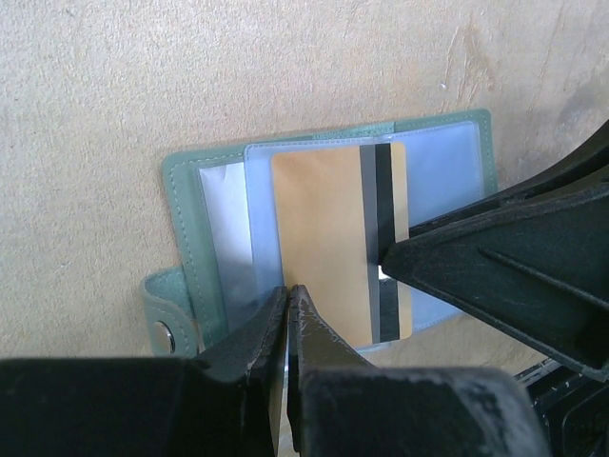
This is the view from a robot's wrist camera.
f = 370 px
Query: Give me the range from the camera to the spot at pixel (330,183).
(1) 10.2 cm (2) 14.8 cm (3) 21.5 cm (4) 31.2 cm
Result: 2
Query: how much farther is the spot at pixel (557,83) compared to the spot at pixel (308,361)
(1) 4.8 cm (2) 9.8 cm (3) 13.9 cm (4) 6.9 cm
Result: 3
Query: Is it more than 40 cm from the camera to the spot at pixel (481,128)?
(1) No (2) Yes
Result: 1
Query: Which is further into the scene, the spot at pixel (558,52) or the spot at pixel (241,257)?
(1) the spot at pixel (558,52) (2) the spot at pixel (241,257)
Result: 1
